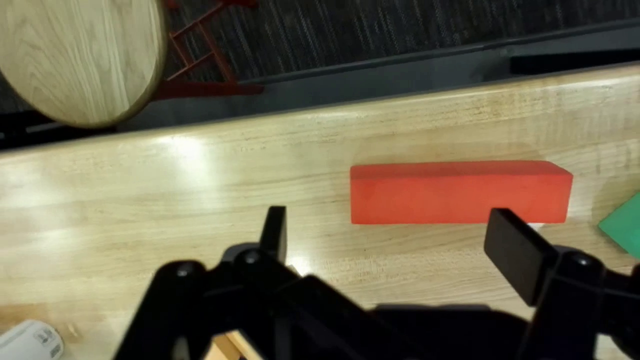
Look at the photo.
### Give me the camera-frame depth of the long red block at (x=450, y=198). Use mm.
approx. 263mm

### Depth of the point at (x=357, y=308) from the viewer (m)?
approx. 0.086m

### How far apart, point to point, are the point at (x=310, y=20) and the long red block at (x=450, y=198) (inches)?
approx. 45.5in

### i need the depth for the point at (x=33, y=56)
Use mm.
approx. 676mm

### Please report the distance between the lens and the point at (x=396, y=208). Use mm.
approx. 270mm

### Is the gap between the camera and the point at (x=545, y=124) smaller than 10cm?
nope

